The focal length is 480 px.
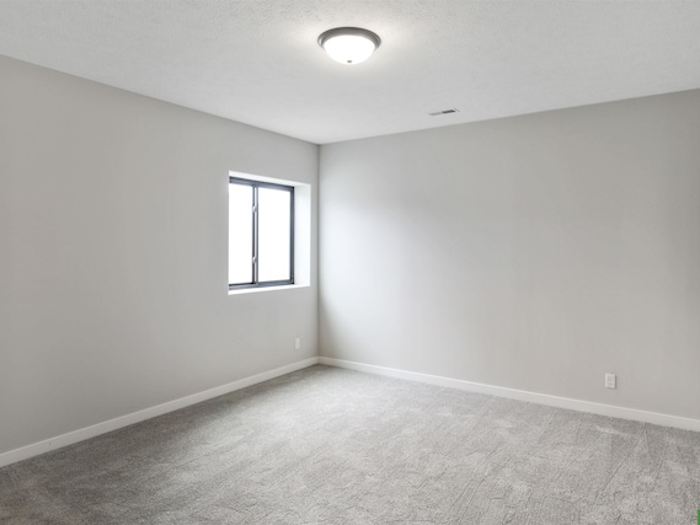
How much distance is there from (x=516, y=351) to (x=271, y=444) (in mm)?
2273

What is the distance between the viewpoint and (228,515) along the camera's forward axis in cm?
242

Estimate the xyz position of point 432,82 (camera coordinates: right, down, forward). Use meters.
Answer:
(0.58, -1.27, 3.36)

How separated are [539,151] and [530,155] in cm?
8

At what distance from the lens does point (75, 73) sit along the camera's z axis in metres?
3.25

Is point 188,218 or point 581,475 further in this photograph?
point 188,218

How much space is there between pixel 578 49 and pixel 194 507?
3.31m

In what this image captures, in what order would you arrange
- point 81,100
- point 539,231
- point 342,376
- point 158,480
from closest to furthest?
point 158,480
point 81,100
point 539,231
point 342,376

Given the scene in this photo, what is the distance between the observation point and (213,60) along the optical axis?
3.00m

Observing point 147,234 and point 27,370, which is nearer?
point 27,370

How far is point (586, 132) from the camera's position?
12.6 feet

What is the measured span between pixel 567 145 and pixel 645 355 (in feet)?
5.84

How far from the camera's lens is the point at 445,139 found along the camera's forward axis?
4586 millimetres

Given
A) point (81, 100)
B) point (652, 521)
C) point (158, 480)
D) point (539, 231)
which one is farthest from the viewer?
point (539, 231)

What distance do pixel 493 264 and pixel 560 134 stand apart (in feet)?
4.06

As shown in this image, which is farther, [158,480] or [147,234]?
[147,234]

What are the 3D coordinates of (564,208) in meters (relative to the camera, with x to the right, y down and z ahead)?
(1.80, -0.45, 3.96)

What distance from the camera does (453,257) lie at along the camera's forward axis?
4560 mm

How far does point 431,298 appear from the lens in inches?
185

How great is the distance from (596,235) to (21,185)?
13.5ft

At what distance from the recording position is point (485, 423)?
365cm

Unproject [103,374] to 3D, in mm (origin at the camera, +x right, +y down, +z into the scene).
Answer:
(-1776, 810, 3503)

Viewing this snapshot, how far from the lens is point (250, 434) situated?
3462 millimetres
